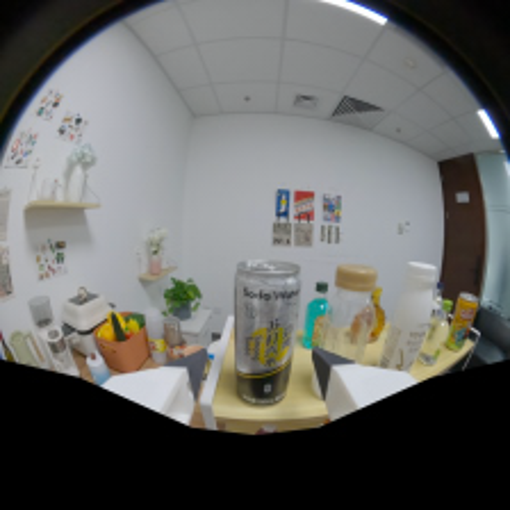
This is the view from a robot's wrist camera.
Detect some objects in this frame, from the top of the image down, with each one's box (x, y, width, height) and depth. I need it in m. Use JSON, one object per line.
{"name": "silver soda can", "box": [235, 260, 66, 145], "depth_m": 0.137}
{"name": "white bottle", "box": [380, 262, 57, 109], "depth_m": 0.150}
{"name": "clear jar with lid", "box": [323, 264, 55, 100], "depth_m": 0.150}
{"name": "green potted plant", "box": [164, 278, 39, 43], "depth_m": 1.282}
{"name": "teal bottle", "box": [303, 282, 27, 66], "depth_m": 0.264}
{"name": "clear glass bottle", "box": [369, 287, 16, 57], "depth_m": 0.264}
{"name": "white bottle", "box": [143, 307, 25, 57], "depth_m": 0.593}
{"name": "orange basket", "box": [93, 326, 57, 47], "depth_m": 0.486}

